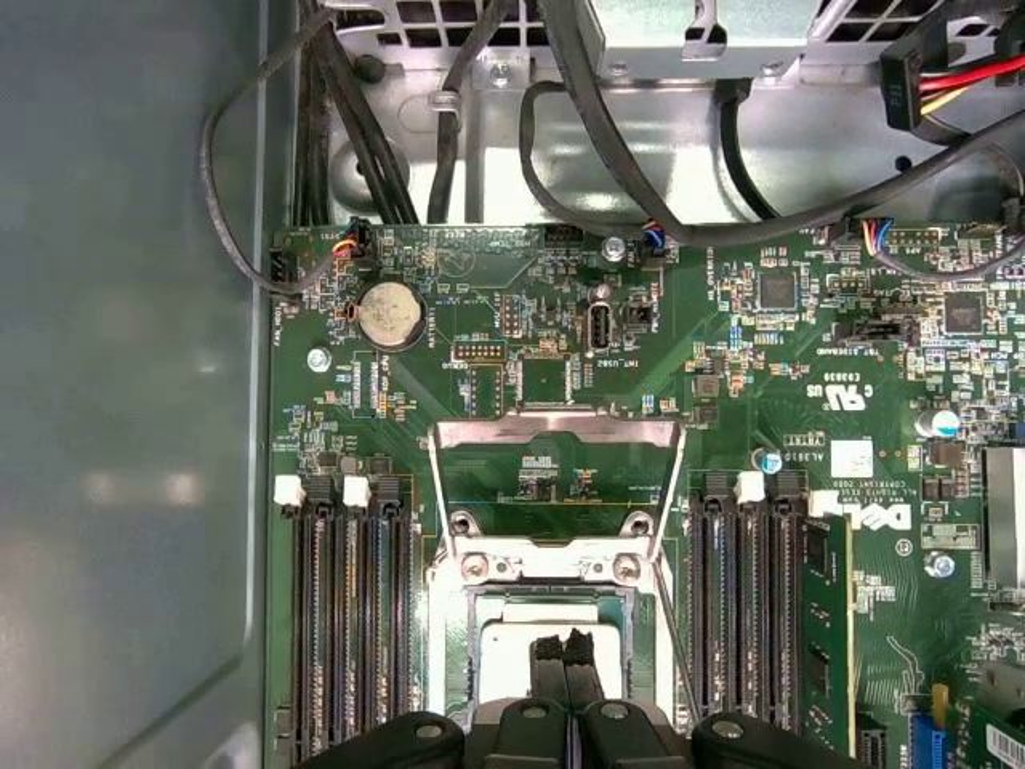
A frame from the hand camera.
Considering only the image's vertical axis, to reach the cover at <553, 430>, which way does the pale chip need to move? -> Up
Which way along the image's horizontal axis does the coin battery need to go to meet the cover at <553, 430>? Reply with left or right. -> Right
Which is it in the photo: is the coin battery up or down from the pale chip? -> Up
